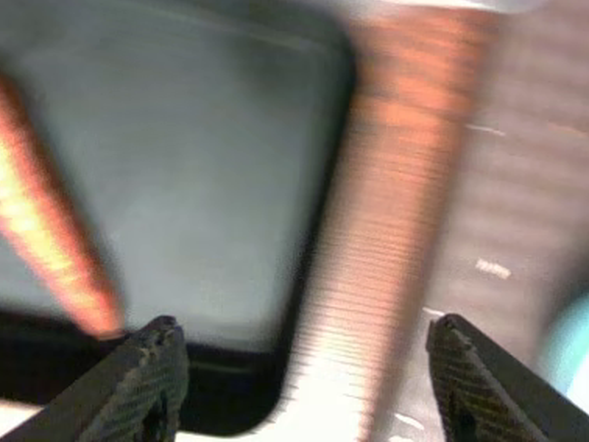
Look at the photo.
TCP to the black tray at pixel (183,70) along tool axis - 16.0 cm
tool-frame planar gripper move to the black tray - Left: 5.5 cm / up: 0.7 cm
